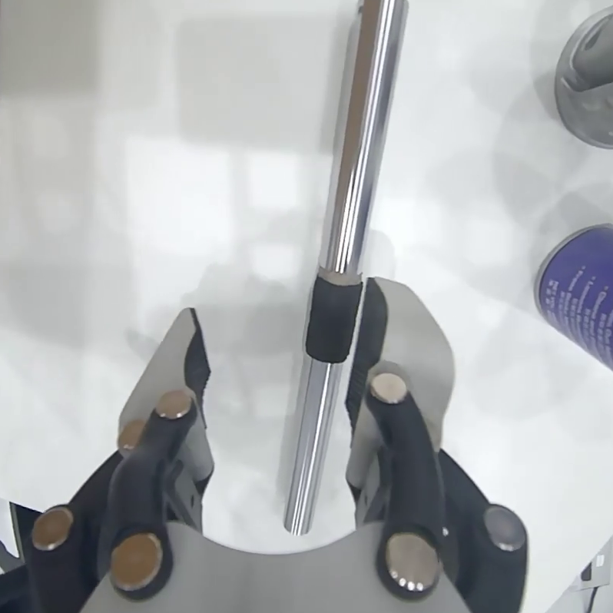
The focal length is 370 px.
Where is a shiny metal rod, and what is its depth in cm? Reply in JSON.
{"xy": [377, 34], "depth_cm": 11.6}
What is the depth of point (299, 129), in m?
0.139
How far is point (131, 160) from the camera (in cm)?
15.0
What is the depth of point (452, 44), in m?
0.124
